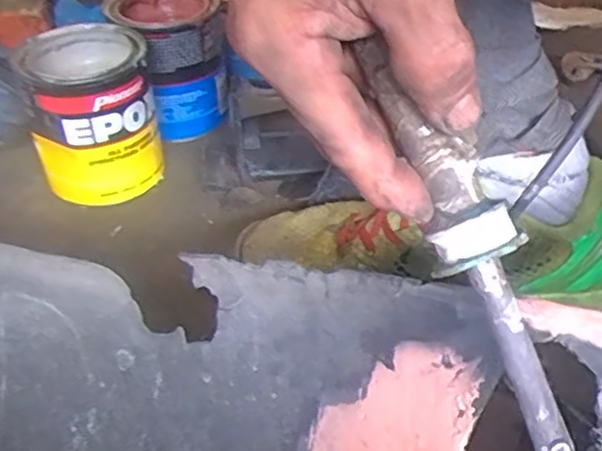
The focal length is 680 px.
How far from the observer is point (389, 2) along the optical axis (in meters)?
0.194

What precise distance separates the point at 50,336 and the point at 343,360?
0.586ft

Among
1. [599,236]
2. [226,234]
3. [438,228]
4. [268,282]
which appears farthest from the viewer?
[226,234]

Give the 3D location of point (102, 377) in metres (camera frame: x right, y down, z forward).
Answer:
(-0.106, 0.081, 0.366)

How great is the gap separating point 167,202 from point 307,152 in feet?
0.421

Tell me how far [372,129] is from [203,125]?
45.0cm

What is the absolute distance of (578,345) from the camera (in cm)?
24.1

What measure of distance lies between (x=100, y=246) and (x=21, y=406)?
0.170m

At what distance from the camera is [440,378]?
27.0 centimetres

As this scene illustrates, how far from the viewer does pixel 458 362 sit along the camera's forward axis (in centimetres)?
26.7

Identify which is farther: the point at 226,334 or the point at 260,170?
the point at 260,170

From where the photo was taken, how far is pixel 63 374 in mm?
378

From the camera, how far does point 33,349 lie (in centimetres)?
38.7

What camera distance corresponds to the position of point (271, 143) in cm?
59.4

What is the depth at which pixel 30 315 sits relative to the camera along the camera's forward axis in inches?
15.29

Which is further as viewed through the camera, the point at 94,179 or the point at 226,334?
the point at 94,179

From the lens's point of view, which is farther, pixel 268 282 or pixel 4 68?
pixel 4 68

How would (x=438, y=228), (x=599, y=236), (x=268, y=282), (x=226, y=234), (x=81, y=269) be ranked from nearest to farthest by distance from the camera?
1. (x=438, y=228)
2. (x=268, y=282)
3. (x=81, y=269)
4. (x=599, y=236)
5. (x=226, y=234)

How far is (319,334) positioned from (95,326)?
0.132 metres

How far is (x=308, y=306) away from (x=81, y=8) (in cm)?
53.1

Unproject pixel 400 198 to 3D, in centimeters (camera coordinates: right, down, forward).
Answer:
(3.3, -0.9, 22.4)

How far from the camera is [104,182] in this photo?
56.0 centimetres

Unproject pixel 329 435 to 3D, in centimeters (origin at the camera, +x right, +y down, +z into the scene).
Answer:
(1.3, 9.1, 29.7)
